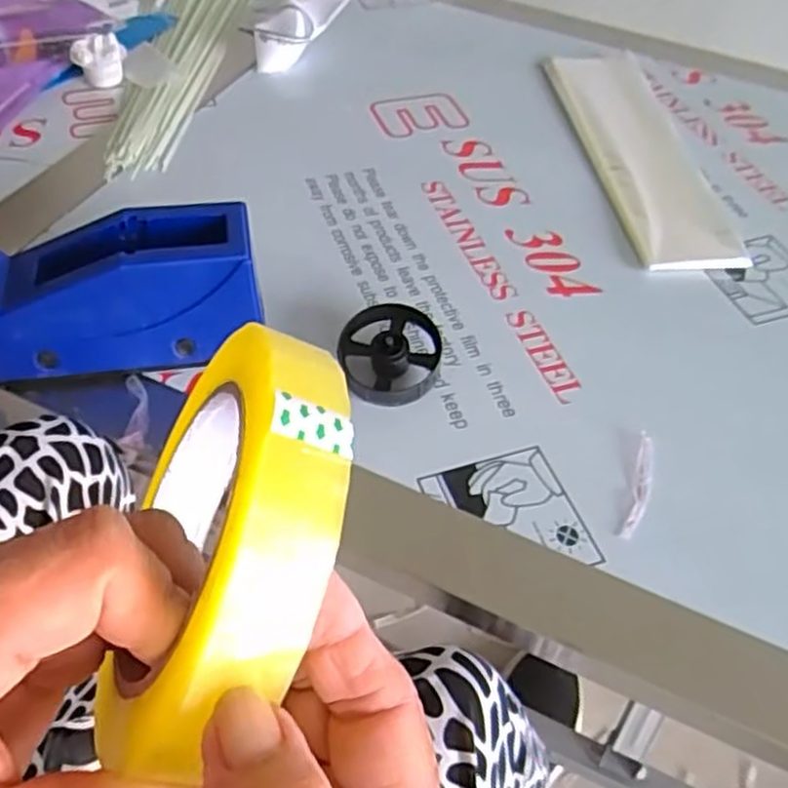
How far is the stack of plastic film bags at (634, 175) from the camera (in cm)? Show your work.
Endpoints: (589, 58), (703, 270)
Real size ≈ 24.3 cm
Apparent size = sqrt((703 - 589)^2 + (270 - 58)^2) = 241 px
Focal length ≈ 750 px
Depth = focal length * real size / apparent size = 750 * 24.3 / 241 = 75.6 cm
